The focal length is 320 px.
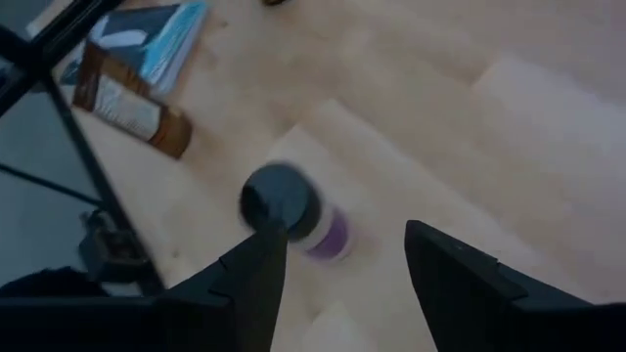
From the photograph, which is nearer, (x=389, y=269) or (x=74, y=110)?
(x=389, y=269)

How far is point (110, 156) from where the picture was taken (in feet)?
1.331

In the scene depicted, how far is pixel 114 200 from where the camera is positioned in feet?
1.230

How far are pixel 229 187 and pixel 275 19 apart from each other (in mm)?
224

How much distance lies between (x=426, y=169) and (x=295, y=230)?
0.479 ft

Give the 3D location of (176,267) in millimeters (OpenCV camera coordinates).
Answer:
(-139, 91, 317)

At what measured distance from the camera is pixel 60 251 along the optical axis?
0.378 meters

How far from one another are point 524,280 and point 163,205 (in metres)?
0.354

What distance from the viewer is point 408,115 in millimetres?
295

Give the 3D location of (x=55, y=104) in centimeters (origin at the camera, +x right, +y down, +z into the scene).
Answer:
(-40.8, -11.5, 49.2)

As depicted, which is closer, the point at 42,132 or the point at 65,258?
the point at 65,258

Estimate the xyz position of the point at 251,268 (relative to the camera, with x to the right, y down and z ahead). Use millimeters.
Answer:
(-14, 20, 70)

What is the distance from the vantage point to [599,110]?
0.245 metres

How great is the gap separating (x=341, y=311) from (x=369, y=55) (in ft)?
0.826

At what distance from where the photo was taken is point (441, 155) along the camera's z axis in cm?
27.2

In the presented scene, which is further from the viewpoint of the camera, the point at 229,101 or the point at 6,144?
the point at 6,144

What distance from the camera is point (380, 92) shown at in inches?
12.33

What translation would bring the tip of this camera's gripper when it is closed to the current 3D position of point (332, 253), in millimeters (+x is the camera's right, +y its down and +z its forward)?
(2, 40, 133)

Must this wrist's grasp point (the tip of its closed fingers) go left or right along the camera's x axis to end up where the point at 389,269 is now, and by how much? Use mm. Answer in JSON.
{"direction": "right", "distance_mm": 49}

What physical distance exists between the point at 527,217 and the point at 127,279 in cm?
35.1

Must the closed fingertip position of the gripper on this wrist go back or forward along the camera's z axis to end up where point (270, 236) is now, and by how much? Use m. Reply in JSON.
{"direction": "back", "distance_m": 0.020}

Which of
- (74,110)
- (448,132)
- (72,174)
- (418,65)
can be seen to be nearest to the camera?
(448,132)

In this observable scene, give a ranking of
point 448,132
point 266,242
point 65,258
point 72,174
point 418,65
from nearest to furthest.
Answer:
point 266,242 → point 448,132 → point 418,65 → point 65,258 → point 72,174

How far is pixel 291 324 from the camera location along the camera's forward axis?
0.862 ft

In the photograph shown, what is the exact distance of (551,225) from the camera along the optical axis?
0.229 metres

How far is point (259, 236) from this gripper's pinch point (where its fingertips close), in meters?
0.033
